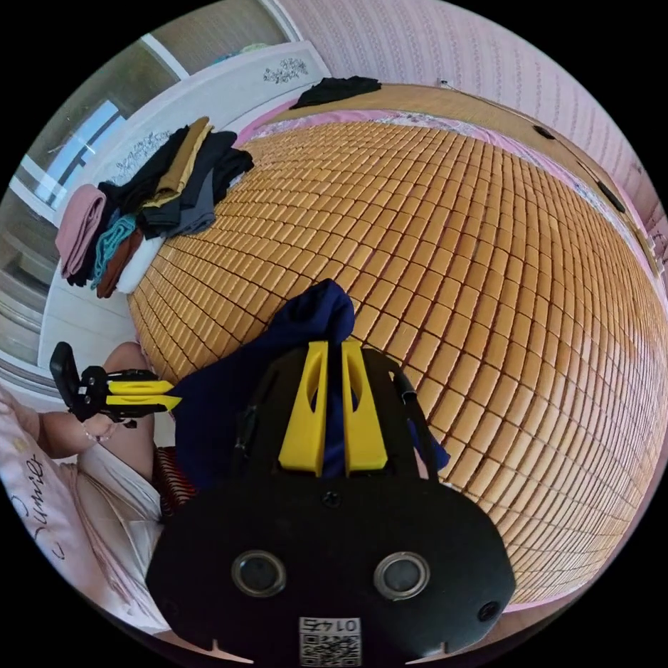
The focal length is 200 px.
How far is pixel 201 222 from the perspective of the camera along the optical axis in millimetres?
401

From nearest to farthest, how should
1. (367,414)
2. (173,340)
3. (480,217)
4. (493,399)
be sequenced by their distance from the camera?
1. (367,414)
2. (493,399)
3. (480,217)
4. (173,340)

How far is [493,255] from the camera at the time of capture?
0.707 ft

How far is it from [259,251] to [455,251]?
31.5 centimetres

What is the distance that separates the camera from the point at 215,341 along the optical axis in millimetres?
290

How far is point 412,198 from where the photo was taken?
0.278 m

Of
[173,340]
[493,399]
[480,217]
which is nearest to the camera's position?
[493,399]

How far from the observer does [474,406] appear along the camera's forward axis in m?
0.172

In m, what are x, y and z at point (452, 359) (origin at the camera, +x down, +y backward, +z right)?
(0.027, -0.196, 0.130)

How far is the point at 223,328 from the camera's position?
292 millimetres

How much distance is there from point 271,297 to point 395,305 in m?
0.176

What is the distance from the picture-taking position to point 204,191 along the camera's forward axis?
37.9cm

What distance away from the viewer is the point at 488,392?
0.172 m

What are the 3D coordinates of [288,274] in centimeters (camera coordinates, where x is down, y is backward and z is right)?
(-9.0, -28.8, -6.8)

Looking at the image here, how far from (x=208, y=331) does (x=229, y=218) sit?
0.294 metres

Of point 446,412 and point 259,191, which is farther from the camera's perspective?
point 259,191

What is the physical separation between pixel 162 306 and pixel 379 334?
50.0 centimetres

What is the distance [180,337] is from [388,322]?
0.374 meters

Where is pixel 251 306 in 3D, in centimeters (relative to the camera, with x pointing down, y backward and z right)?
(-4.2, -28.8, -12.6)

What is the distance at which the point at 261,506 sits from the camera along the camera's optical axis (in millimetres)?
39

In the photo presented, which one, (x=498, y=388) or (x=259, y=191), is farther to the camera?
(x=259, y=191)

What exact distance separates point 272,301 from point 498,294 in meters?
0.308

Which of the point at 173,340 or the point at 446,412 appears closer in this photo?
the point at 446,412
